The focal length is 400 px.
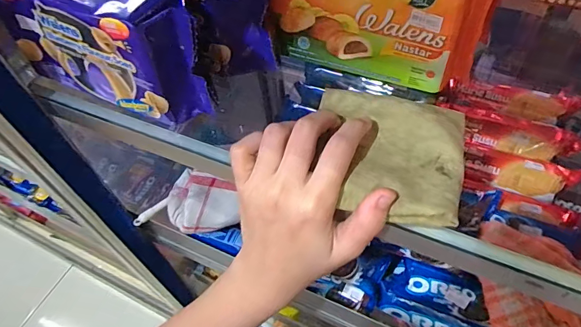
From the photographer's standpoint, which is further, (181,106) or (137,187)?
(137,187)

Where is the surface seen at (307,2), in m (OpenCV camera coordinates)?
(0.013, -0.121, 0.302)

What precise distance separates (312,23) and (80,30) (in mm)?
166

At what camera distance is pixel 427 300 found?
1.337 feet

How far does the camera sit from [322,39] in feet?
1.048

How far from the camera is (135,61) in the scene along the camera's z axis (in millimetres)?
270

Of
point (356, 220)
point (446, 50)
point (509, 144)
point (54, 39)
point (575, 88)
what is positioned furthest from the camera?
point (575, 88)

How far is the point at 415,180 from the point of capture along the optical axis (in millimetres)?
245

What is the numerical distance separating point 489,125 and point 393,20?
334mm

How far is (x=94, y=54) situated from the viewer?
11.42 inches

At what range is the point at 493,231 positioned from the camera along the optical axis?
0.373 metres

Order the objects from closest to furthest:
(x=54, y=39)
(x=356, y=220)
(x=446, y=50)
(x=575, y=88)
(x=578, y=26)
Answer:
1. (x=356, y=220)
2. (x=446, y=50)
3. (x=54, y=39)
4. (x=578, y=26)
5. (x=575, y=88)

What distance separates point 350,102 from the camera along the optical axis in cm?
28.3

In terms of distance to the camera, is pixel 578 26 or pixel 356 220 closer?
pixel 356 220

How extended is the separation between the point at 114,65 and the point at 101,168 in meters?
0.743

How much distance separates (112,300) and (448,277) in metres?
1.831

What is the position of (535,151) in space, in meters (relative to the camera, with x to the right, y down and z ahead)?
(0.315, -0.015, 0.519)

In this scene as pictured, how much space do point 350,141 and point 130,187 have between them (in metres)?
0.778

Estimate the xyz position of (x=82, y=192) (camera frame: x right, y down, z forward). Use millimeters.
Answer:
(-227, 31, 440)

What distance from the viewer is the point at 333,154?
0.790 feet

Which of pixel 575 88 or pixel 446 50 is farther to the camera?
pixel 575 88

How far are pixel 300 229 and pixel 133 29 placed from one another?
16.1cm

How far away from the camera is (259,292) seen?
0.920 ft
